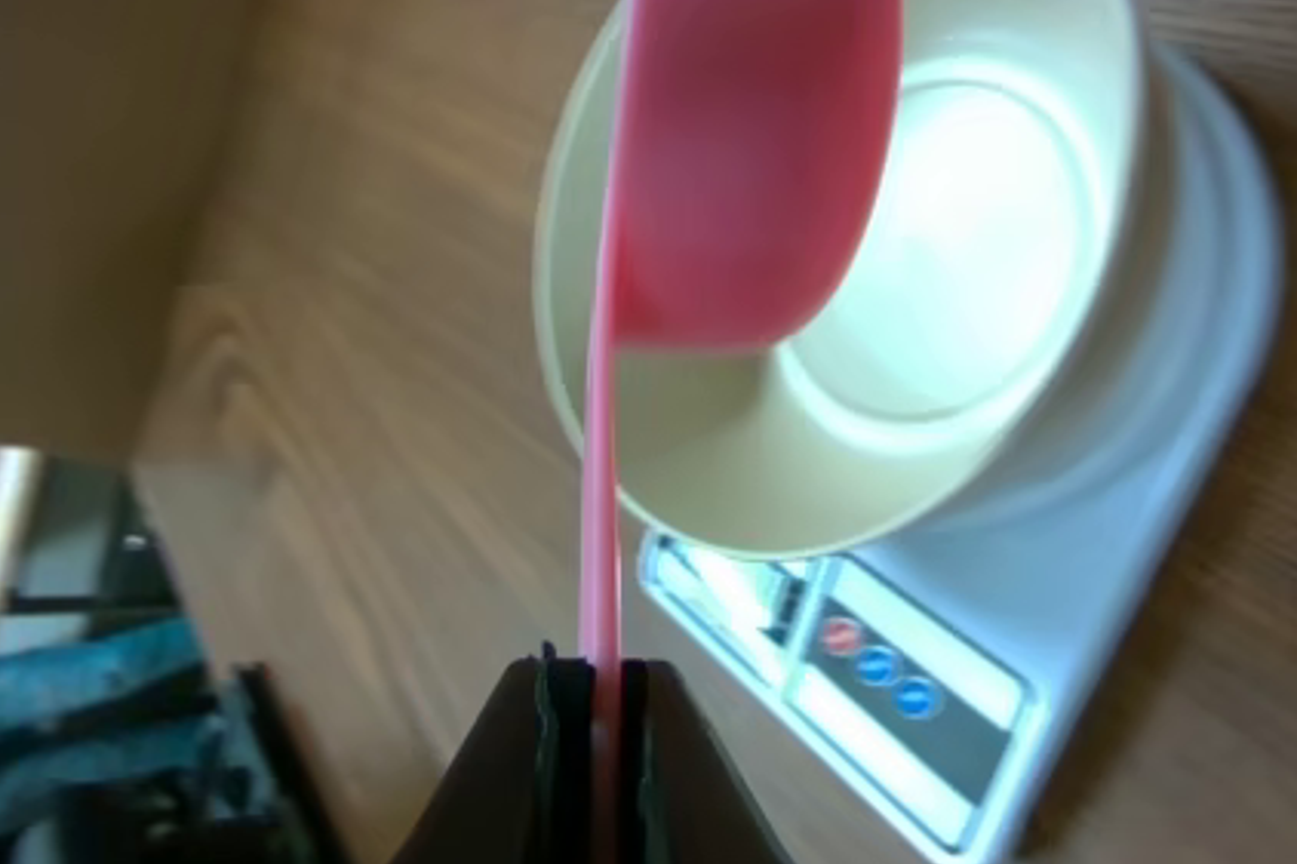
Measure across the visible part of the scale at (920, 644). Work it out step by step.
Physical size ~ 18.2 cm
Edges: (792, 728), (1279, 267)
Apparent size = sqrt((1279 - 792)**2 + (728 - 267)**2) = 671 px
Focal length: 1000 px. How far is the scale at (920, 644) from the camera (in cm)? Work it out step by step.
Depth = focal length * physical size / apparent size = 1000 * 18.2 / 671 = 27.1 cm
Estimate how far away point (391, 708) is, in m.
0.523
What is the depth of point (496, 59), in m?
0.534
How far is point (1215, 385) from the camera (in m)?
0.225
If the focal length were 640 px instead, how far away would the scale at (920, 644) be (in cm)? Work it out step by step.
Depth = focal length * physical size / apparent size = 640 * 18.2 / 671 = 17.4 cm
